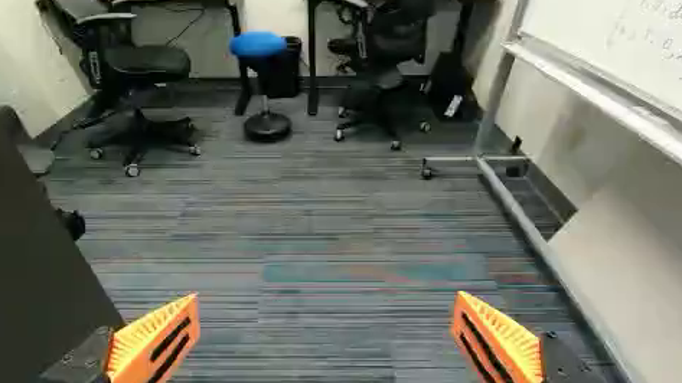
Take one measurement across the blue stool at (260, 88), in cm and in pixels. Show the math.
True size: about 61.5 cm
Edges: (257, 31), (263, 142)
Apparent size = sqrt((263 - 257)^2 + (142 - 31)^2) = 111 px
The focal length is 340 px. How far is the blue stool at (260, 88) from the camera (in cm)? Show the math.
Distance from the camera = focal length * true size / apparent size = 340 * 61.5 / 111 = 188.4 cm
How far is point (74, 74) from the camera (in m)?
2.391
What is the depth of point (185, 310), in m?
0.179
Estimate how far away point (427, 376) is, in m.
1.033
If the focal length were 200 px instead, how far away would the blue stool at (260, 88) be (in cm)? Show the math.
Distance from the camera = focal length * true size / apparent size = 200 * 61.5 / 111 = 110.8 cm
